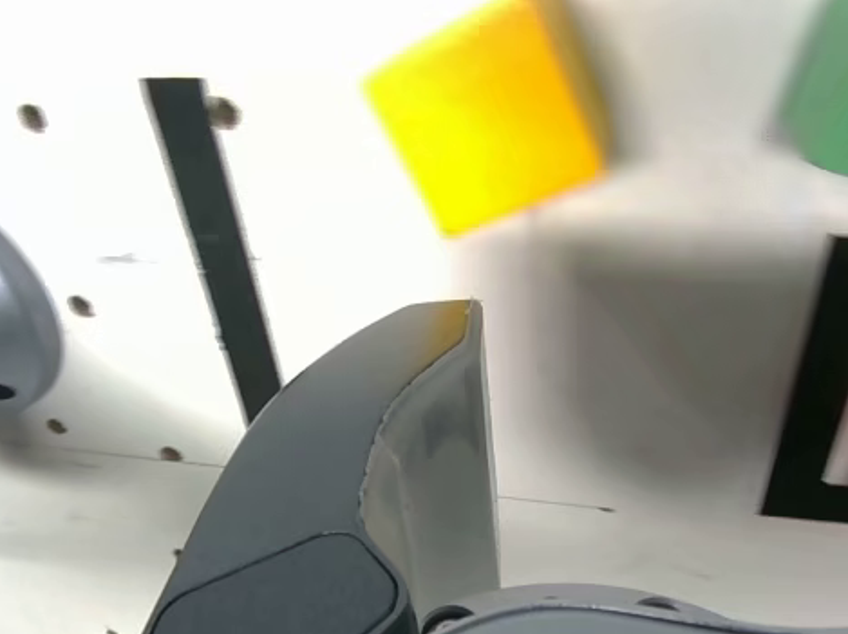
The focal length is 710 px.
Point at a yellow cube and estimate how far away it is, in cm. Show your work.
Location: (492, 114)
Endpoints: (455, 24), (548, 195)
Span in pixels = √((548 − 455)² + (195 − 24)²) = 195 px
Physical span ≈ 3.9 cm
Distance = focal length × physical span / span in pixels = 710 × 3.9 / 195 = 14.2 cm
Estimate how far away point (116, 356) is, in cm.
26.3
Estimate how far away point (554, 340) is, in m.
0.223
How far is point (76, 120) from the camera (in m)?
0.209
